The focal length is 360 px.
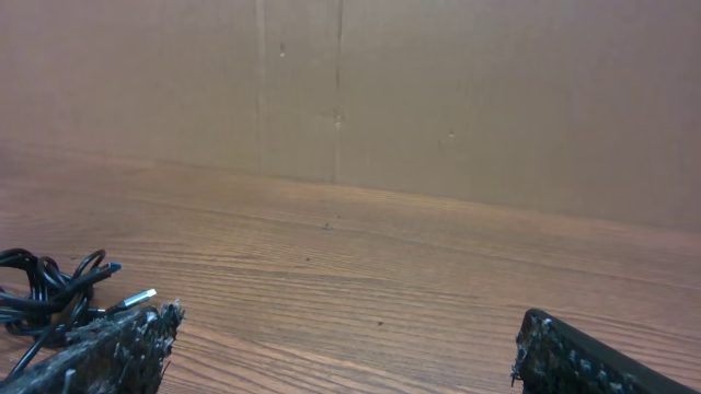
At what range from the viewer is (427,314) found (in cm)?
36.0

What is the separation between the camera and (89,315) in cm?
31.7

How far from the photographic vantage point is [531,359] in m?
0.088

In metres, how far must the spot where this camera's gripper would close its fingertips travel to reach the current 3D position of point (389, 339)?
0.258

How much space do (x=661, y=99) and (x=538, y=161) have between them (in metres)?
0.172

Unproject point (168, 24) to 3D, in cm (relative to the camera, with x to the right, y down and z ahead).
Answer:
(-31.9, -30.4, 62.7)

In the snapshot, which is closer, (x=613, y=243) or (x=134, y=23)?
(x=613, y=243)

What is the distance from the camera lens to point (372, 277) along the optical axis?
412 mm

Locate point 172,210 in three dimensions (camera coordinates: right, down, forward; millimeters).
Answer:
(-267, 23, 540)

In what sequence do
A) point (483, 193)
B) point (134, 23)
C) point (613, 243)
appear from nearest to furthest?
point (613, 243)
point (483, 193)
point (134, 23)

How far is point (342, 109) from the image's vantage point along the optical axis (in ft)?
1.992

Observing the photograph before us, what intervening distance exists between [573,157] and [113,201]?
2.373ft

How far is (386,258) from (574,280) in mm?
224

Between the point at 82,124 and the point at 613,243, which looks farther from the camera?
the point at 82,124

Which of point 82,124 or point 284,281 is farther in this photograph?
point 82,124

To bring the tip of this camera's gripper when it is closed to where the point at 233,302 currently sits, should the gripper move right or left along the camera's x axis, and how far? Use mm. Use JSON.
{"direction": "left", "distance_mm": 117}

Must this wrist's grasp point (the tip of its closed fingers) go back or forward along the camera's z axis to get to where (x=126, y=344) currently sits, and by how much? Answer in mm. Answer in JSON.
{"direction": "back", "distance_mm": 21}

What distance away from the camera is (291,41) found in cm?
58.6

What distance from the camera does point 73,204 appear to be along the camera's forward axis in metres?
0.551

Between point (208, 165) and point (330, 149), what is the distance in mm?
259

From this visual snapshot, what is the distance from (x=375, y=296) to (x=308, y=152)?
0.341 meters

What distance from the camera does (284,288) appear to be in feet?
1.276

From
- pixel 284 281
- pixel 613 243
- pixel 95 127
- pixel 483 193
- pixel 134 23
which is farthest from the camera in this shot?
pixel 95 127

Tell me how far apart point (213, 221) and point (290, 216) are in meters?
0.112

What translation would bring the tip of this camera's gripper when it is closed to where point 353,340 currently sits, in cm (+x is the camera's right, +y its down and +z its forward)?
(0.6, 9.9, 23.2)

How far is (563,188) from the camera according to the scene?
56.4 centimetres

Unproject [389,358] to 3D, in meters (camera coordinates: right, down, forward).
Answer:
(0.037, 0.143, 0.311)
